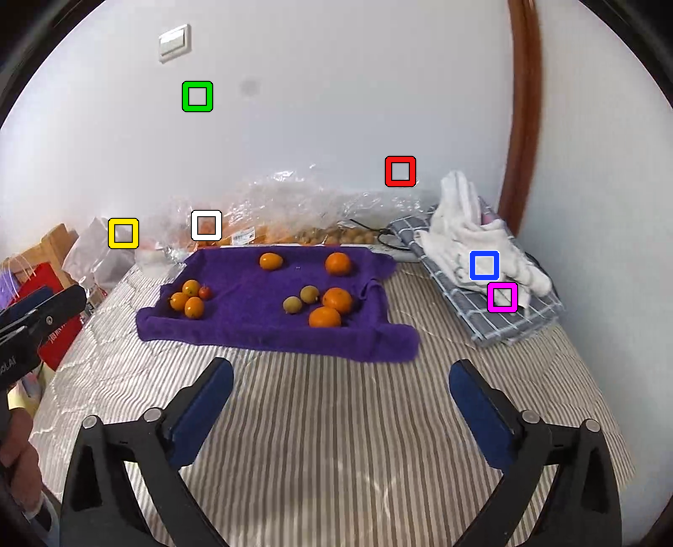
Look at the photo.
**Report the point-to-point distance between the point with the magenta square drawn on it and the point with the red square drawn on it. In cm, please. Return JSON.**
{"estimate_cm": 35.7}

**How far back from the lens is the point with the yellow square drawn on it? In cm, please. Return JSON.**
{"estimate_cm": 58.8}

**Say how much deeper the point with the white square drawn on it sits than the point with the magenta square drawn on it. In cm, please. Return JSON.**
{"estimate_cm": 18.1}

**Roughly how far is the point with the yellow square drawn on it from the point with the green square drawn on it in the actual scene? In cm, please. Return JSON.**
{"estimate_cm": 48.6}

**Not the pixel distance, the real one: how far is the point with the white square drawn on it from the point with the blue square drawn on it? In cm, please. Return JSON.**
{"estimate_cm": 55.2}

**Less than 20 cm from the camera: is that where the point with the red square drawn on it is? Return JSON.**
{"estimate": false}

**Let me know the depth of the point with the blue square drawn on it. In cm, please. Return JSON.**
{"estimate_cm": 34.8}

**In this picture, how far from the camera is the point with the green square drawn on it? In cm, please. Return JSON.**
{"estimate_cm": 39.6}

